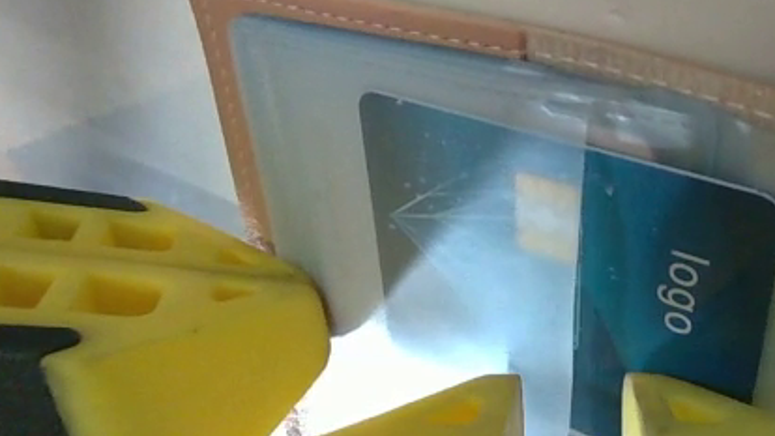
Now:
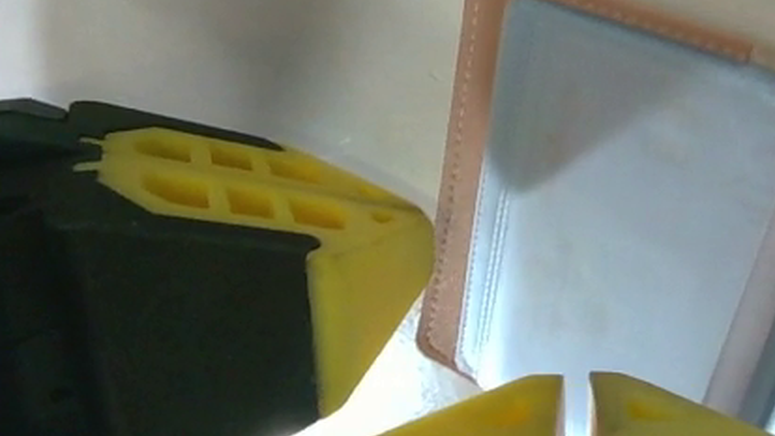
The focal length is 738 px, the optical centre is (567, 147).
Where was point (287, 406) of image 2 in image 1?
moved
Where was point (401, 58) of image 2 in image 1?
[175, 111]
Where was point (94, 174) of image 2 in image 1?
out of view
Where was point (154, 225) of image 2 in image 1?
moved
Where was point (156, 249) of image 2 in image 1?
moved
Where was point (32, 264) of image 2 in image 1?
out of view
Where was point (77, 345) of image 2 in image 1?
out of view
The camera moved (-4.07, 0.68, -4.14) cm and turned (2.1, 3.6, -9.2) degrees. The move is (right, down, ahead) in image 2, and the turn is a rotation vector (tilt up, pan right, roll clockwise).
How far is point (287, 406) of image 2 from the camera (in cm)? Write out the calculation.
Match in image 1: it moved, so can't triangulate
Estimated depth ≈ 12.9 cm
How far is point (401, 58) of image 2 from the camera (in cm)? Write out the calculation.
Match in image 1: (175, 111)
Lens distortion: small
Corrected for the turn = (175, 111) rotated by (-2.1, -3.6, 9.2) degrees = (124, 69)
Parallax in x = 124 − 401 = -277 px
Pixels from centre = 124 − 567 = -443 px
Depth = (focal length × move right − pixels from centre × move ahead) / parallax = (738 × (-4.07) − (-443) × (-4.14)) / (-277) = (-3003.66 − 1834.02) / (-277) = -4837.68 / (-277) = 17.5 cm
